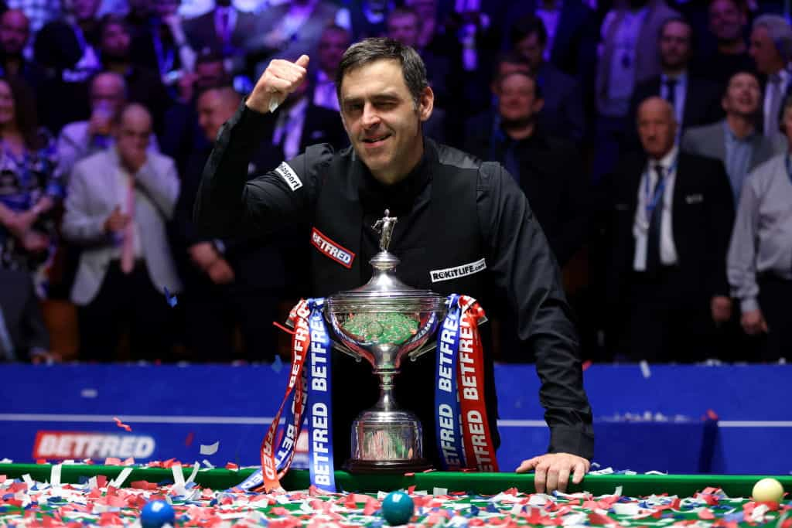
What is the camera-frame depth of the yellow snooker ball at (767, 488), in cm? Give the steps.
Opposite edges: (752, 490), (784, 490)
Physical size across the line of sight ≈ 6.8 cm
Size in the image = 784 - 752 = 32 px
Focal length ≈ 2230 px
Distance = focal length · physical size / size in the image = 2230 · 6.8 / 32 = 473.9 cm
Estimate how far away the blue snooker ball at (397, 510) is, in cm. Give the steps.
Opposite edges: (397, 490), (397, 525)
Physical size across the line of sight ≈ 6.9 cm
Size in the image = 525 - 490 = 35 px
Distance = focal length · physical size / size in the image = 2230 · 6.9 / 35 = 439.6 cm
